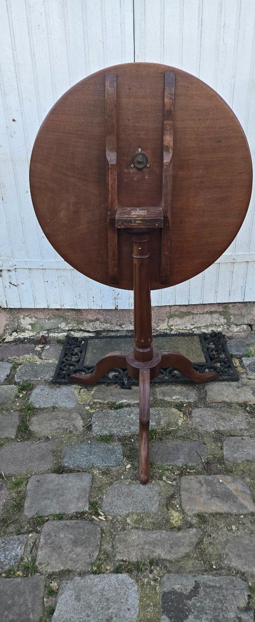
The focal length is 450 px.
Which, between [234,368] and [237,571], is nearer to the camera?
[237,571]

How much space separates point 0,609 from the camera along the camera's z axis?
5.14ft

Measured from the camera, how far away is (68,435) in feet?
7.73

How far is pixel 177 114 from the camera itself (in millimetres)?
1797

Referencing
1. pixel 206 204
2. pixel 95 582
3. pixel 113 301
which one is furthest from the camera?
pixel 113 301

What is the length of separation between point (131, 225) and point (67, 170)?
40cm

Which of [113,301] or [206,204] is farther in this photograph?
[113,301]

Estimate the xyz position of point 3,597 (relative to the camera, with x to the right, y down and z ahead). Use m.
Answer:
(-0.44, 1.03, 1.60)

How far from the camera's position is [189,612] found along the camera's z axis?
1524 mm

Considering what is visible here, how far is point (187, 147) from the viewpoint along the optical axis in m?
1.85

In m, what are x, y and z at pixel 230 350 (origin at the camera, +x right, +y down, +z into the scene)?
(0.71, 0.27, 3.10)

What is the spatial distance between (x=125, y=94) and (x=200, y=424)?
1640 mm

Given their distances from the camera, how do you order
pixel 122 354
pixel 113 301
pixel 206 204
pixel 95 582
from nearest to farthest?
1. pixel 95 582
2. pixel 206 204
3. pixel 122 354
4. pixel 113 301

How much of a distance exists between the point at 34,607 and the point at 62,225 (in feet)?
4.95

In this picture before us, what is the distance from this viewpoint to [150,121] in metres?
1.81

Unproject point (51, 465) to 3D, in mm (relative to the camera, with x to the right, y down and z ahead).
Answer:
(-365, 746, 2154)

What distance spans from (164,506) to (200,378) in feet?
3.06

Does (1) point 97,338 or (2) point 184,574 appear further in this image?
(1) point 97,338

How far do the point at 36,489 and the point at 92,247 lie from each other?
1132 mm

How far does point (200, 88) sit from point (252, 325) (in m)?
1.97

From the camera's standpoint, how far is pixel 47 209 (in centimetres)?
202

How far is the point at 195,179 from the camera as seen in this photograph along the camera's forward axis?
1.90 m

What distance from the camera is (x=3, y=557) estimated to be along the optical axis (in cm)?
173
